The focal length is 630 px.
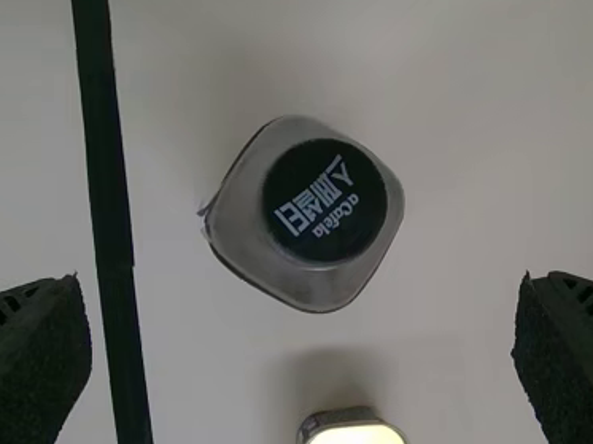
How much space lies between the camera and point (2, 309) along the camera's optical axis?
0.103m

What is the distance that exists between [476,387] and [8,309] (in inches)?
11.99

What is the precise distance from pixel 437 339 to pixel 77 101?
239 millimetres

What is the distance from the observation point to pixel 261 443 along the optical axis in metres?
0.343

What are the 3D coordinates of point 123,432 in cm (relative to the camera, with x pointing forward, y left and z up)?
(33.8, 9.3, -11.3)

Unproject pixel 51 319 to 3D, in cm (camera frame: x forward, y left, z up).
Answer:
(10.5, 4.0, -1.6)

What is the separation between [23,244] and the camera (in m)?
0.340

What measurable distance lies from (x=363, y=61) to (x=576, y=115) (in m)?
0.134

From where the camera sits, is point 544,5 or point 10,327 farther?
point 544,5

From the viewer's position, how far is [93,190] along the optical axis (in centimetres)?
34.5

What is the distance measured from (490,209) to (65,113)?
0.795 ft

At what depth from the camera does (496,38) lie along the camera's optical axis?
368mm

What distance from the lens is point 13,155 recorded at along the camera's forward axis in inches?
13.50

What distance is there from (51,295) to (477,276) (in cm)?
29.1

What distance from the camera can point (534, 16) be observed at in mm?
371

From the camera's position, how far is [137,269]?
34.4 centimetres

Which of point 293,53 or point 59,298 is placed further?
point 293,53

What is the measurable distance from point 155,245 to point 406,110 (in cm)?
16.0

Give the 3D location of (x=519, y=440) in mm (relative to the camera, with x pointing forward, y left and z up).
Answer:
(355, -132, -129)

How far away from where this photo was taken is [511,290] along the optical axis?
1.180 feet
